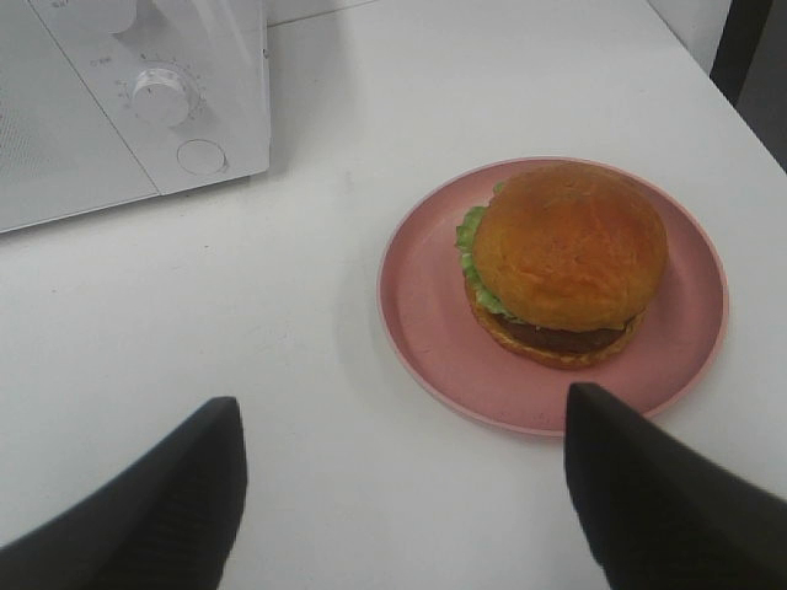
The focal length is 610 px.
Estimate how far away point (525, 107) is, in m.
0.533
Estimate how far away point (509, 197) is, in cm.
33.8
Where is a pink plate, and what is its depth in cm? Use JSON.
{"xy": [431, 333], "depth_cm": 40.5}
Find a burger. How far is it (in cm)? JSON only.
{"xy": [568, 261], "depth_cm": 31.0}
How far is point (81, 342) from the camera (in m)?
0.445
